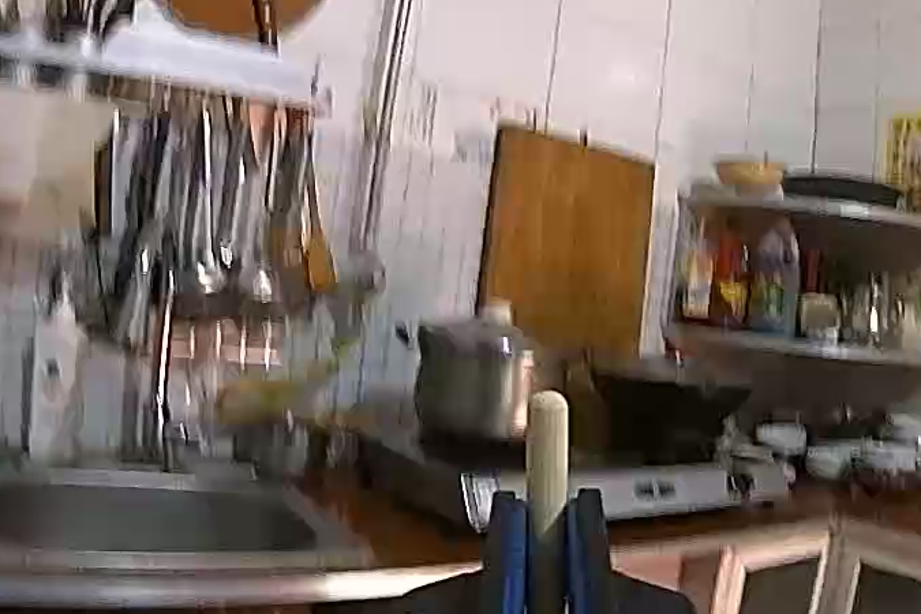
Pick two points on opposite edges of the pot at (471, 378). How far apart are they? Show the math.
Real span ≈ 18.1 cm
Edges: (416, 371), (533, 376)
Span in pixels = √((533 - 416)² + (376 - 371)²) = 117 px
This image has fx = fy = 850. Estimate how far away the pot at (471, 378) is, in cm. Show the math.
Distance = focal length · real span / span in pixels = 850 · 18.1 / 117 = 131.5 cm
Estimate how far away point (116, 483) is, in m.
1.097
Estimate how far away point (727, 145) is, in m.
2.098
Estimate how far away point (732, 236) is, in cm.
200.5
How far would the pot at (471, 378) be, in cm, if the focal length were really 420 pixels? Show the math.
Distance = focal length · real span / span in pixels = 420 · 18.1 / 117 = 65.0 cm
